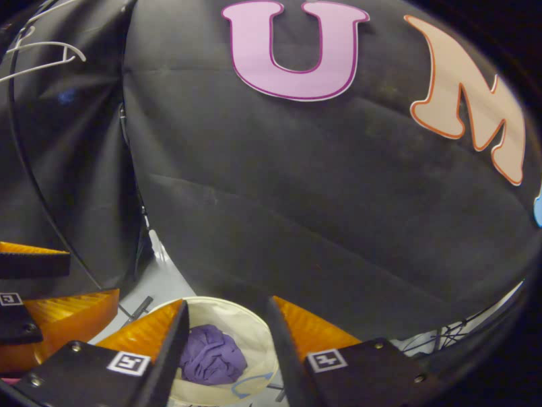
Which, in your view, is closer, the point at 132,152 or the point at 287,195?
the point at 287,195

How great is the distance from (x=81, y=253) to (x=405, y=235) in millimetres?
945

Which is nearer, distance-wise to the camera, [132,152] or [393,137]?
[393,137]

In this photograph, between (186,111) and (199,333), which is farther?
(199,333)

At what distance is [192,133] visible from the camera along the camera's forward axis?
0.49 meters

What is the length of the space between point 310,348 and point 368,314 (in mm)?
639

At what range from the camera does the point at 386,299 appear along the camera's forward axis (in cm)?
49.8

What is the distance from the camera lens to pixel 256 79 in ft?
1.22

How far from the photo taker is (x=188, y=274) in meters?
0.84

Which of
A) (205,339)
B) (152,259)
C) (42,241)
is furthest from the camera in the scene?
(152,259)

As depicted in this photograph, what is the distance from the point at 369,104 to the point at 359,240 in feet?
1.07

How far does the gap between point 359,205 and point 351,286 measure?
0.27 metres

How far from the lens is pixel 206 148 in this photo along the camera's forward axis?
1.642 feet

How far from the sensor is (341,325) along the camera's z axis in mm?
616

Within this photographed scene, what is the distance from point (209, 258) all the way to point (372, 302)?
57.0cm

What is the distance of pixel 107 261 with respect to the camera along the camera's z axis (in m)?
0.63

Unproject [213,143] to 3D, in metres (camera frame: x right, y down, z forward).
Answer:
(-0.134, -0.165, 0.489)

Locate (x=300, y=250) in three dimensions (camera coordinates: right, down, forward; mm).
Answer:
(80, 135, 544)

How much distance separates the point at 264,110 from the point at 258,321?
55.1 centimetres

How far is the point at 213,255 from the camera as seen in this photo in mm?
691

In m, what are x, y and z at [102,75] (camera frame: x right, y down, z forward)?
(-0.463, -0.459, 0.378)

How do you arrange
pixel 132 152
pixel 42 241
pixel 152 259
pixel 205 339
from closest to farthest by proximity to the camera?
1. pixel 42 241
2. pixel 205 339
3. pixel 132 152
4. pixel 152 259

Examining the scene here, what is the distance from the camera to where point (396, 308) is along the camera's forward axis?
0.50 m
